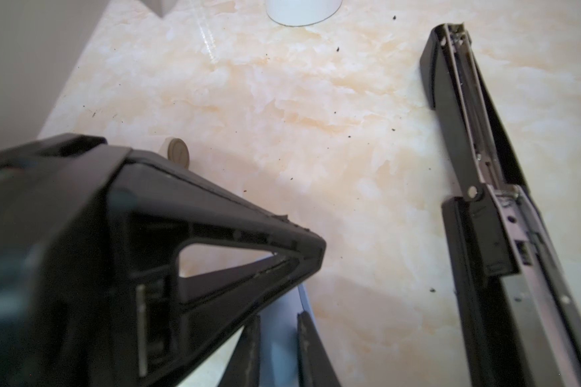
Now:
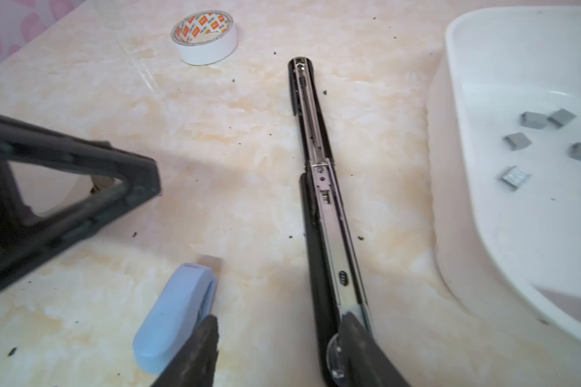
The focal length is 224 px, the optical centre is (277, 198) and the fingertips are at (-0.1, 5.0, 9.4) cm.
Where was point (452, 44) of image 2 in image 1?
out of view
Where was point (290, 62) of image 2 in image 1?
[436, 31]
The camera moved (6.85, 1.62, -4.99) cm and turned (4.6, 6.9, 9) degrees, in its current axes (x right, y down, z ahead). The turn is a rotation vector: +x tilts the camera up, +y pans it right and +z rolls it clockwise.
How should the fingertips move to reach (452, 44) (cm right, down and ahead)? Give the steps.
Same point in image 1: out of view, so can't triangulate
Depth by eye ~ 17.2 cm
Right of the camera ~ 13.5 cm
Down from the camera ~ -11.1 cm
From the fingertips = (right, down, depth) - fingertips = (13.5, -11.1, 17.2) - (-0.1, 5.0, 9.4) = (13.6, -16.1, 7.8) cm
Would closing now pinch that exact spot? no
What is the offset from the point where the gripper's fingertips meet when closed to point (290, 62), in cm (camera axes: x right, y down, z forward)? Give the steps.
Same point in image 1: (436, 31)
Lens distortion: small
With the camera's turn undone = (436, 31) rotated by (-4.6, -6.9, -9) degrees = (369, 49)
Shift in x = 369 - 290 = 79 px
Pixels from centre = 369 - 277 = 92 px
Depth = (focal length * move right - pixels from centre * move ahead) / shift = (224 * 6.85 - 92 * (-4.99)) / 79 = (1534.4 - (-459.08)) / 79 = 1993.48 / 79 = 25.2 cm
Right of the camera ~ 1.5 cm
Down from the camera ~ -14.3 cm
From the fingertips = (right, down, depth) - fingertips = (1.5, -14.3, 25.2) - (-0.1, 5.0, 9.4) = (1.6, -19.3, 15.8) cm
Would closing now pinch that exact spot? no
